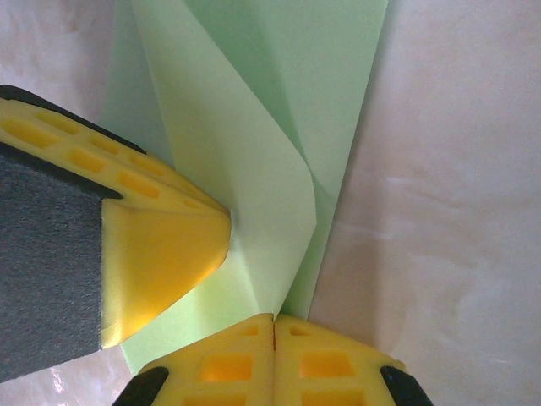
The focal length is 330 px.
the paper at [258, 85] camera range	8.5 cm
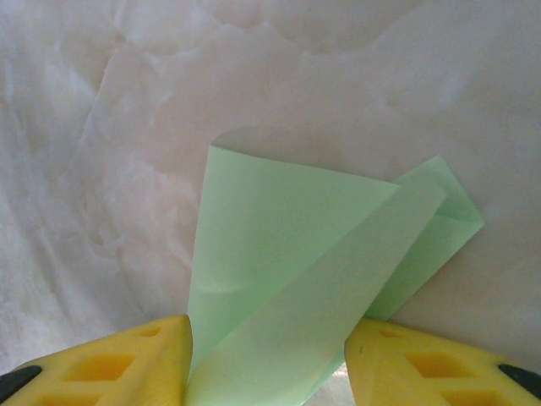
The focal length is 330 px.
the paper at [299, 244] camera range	9.3 cm
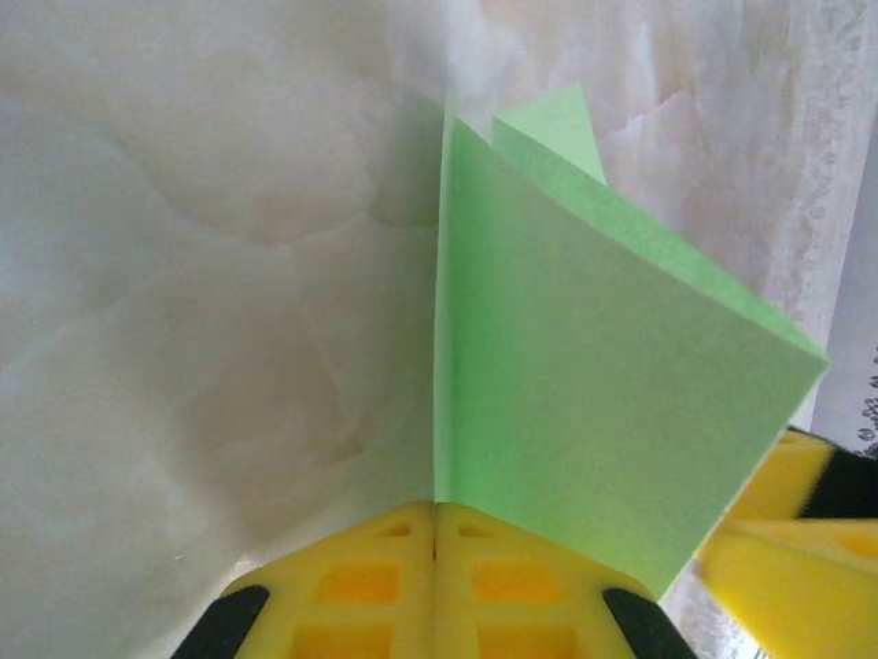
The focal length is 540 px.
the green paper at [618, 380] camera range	8.7 cm
